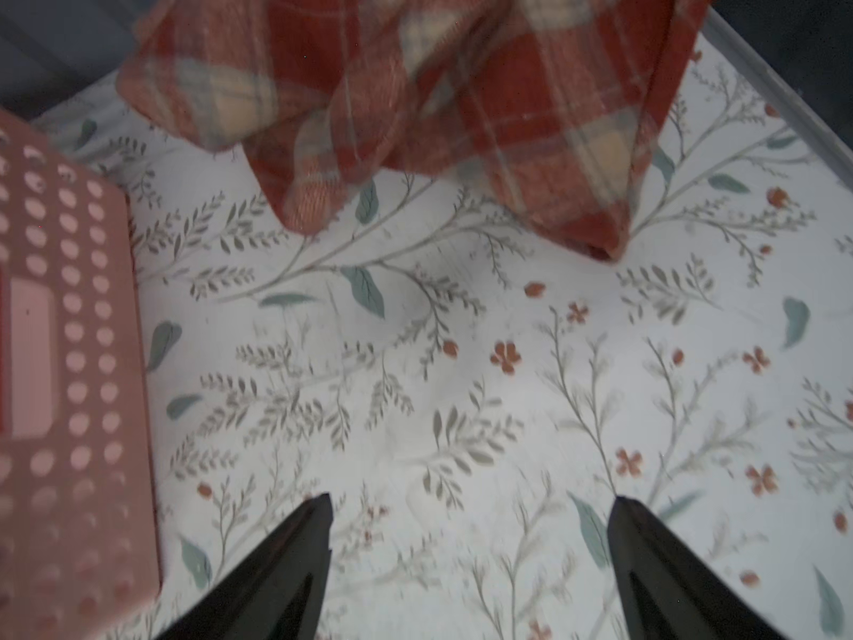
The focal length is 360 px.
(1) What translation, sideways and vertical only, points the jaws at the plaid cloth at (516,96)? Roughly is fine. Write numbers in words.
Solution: Right one inch / up four inches
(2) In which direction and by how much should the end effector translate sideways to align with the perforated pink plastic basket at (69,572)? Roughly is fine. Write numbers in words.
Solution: Left seven inches
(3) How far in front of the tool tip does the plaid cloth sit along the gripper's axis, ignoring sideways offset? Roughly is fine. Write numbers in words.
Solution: Six inches
